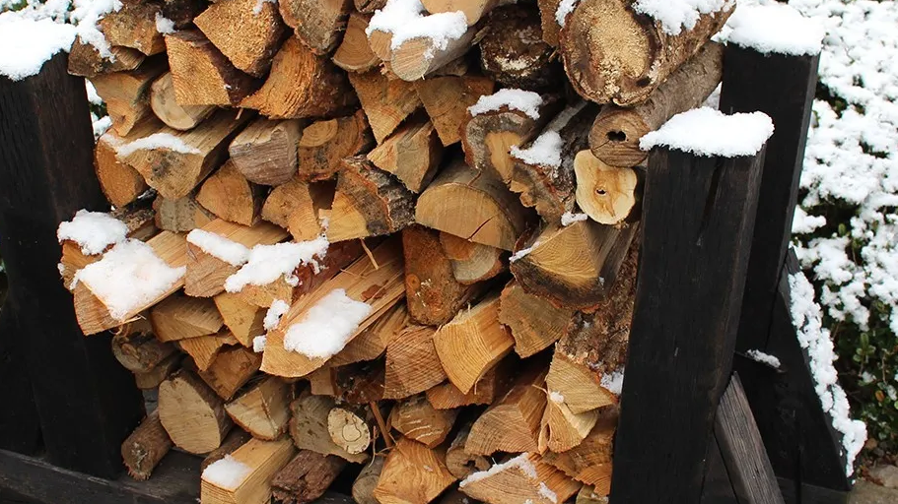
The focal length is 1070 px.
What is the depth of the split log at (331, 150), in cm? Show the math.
Edges: (298, 144), (371, 144)
Real size ~ 15.2 cm
Size in pixels = 371 - 298 = 73 px
Distance from the camera = focal length * real size / size in pixels = 1070 * 15.2 / 73 = 222.8 cm
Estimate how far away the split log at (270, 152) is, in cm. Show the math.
Edges: (228, 152), (297, 152)
Real size ~ 14.4 cm
Size in pixels = 297 - 228 = 69 px
Distance from the camera = focal length * real size / size in pixels = 1070 * 14.4 / 69 = 223.3 cm
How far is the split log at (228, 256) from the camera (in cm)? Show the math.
Edges: (186, 294), (270, 224)
Real size ~ 24.2 cm
Size in pixels = sqrt((270 - 186)**2 + (294 - 224)**2) = 109 px
Distance from the camera = focal length * real size / size in pixels = 1070 * 24.2 / 109 = 237.6 cm
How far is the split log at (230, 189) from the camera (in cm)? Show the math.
Edges: (206, 179), (255, 222)
Real size ~ 14.6 cm
Size in pixels = sqrt((255 - 206)**2 + (222 - 179)**2) = 65 px
Distance from the camera = focal length * real size / size in pixels = 1070 * 14.6 / 65 = 240.3 cm
